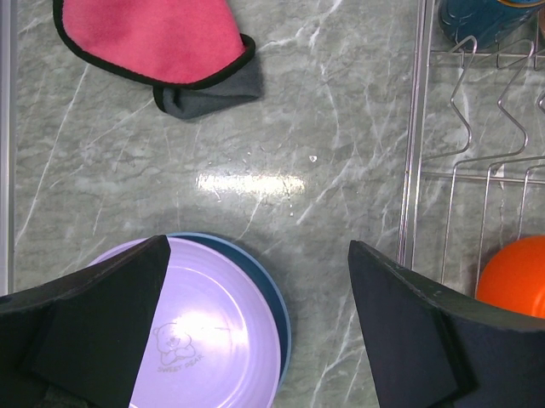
If this photo were flipped horizontally, would the metal strip at 421,68 appear on the left or right side of the gripper?
Answer: left
Splitting the photo into two halves along a vertical line through the gripper, is the metal strip at 421,68 missing from the left or right part?
Answer: left
